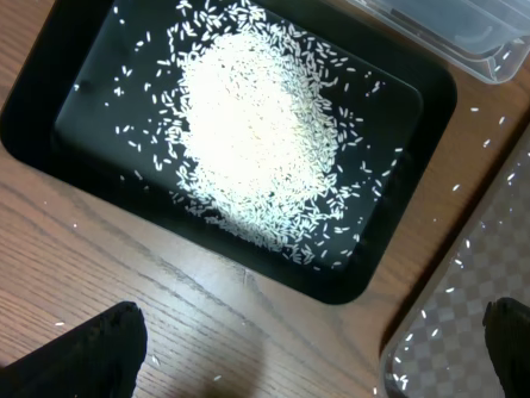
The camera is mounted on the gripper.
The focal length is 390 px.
To be in line with the black tray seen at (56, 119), the fingertips should slide 19 cm to the left.
The forward distance from the fingertips along the gripper's pointing direction to the black tray is 21 cm.
